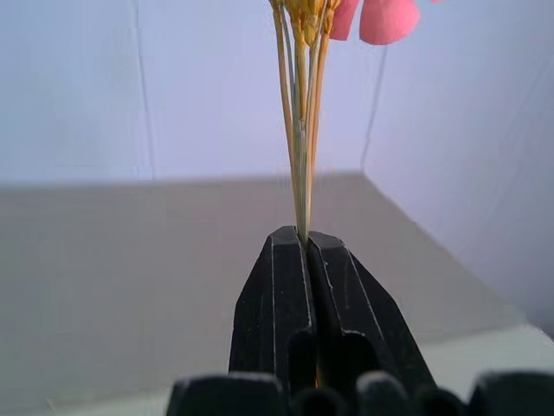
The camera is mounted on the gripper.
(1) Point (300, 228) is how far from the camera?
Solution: Around 88 mm.
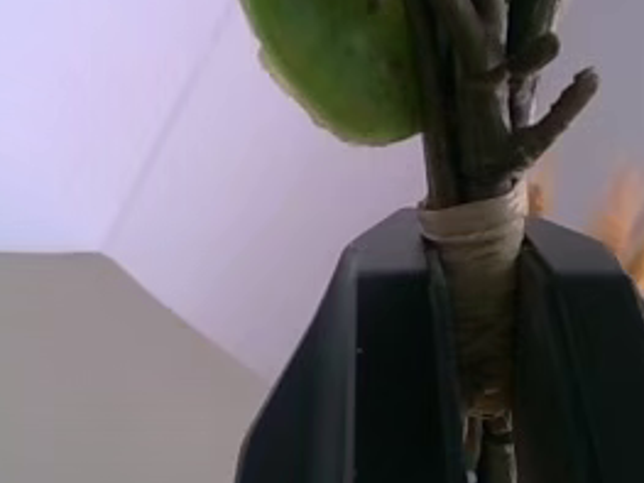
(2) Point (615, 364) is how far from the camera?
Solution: Around 71 mm.
